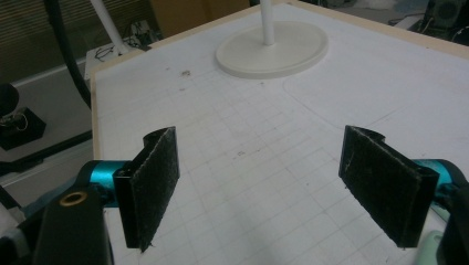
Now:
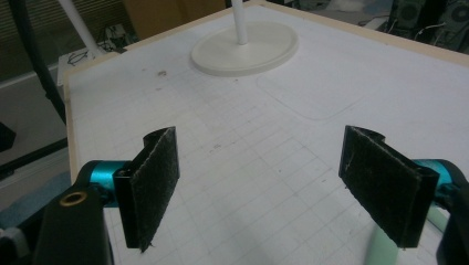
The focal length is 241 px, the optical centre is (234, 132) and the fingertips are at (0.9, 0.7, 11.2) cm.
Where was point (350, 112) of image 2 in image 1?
[386, 122]
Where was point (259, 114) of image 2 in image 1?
[286, 120]
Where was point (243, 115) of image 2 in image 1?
[269, 121]
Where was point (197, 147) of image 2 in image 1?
[220, 153]
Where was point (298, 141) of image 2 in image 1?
[327, 153]
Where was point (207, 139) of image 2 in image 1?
[230, 145]
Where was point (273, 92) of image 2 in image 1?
[301, 97]
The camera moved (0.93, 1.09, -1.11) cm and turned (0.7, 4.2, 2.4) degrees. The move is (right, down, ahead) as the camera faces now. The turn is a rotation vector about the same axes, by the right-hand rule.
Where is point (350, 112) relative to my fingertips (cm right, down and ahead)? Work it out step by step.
In image 1: (386, 122)
Lens distortion: small, but there's too little parallax to triangulate reliably
Depth ≈ 29.8 cm
Right of the camera = (x - centre x) · depth / focal length = (350 - 234) · 29.8 / 241 = 14.3 cm
Down from the camera = (y - centre y) · depth / focal length = (112 - 132) · 29.8 / 241 = -2.5 cm
From the fingertips = (right, down, depth) - fingertips = (14.3, -2.5, 29.8) - (0.9, 0.7, 11.2) = (13.4, -3.2, 18.6) cm
Between the fingers? no
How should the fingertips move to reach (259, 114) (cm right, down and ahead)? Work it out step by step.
In image 1: (286, 120)
Lens distortion: small
With the camera's turn undone = (286, 120) rotated by (-0.7, -4.2, -2.4) degrees = (267, 121)
Disparity in x = 267 - 259 = 8 px, too small to triangulate
Depth ≈ 32.4 cm
Right of the camera = (x - centre x) · depth / focal length = (259 - 234) · 32.4 / 241 = 3.4 cm
Down from the camera = (y - centre y) · depth / focal length = (114 - 132) · 32.4 / 241 = -2.4 cm
From the fingertips = (right, down, depth) - fingertips = (3.4, -2.4, 32.4) - (0.9, 0.7, 11.2) = (2.5, -3.1, 21.2) cm
Between the fingers? no
